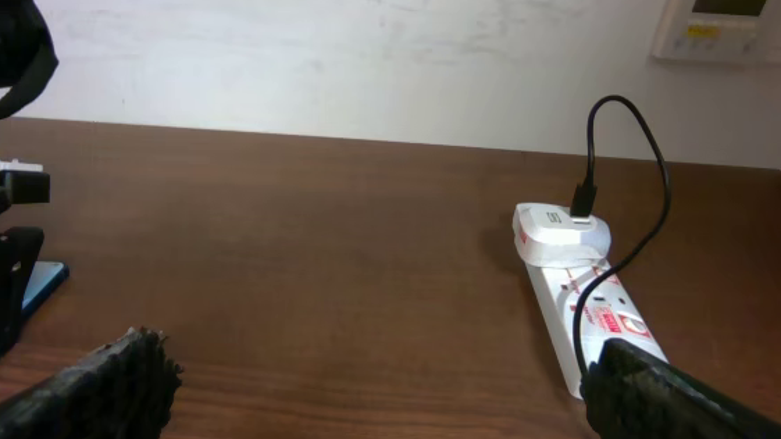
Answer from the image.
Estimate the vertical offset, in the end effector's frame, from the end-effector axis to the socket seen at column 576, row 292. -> Down: 13.5 cm.
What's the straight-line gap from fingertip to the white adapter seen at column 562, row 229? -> Roughly 29.1 cm.
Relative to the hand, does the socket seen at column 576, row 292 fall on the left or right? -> Right.
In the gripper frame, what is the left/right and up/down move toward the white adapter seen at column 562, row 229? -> Right: 13.7 cm and down: 10.2 cm.
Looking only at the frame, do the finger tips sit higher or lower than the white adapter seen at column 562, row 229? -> Lower.
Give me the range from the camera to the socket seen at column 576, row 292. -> Roughly 33.3 cm.
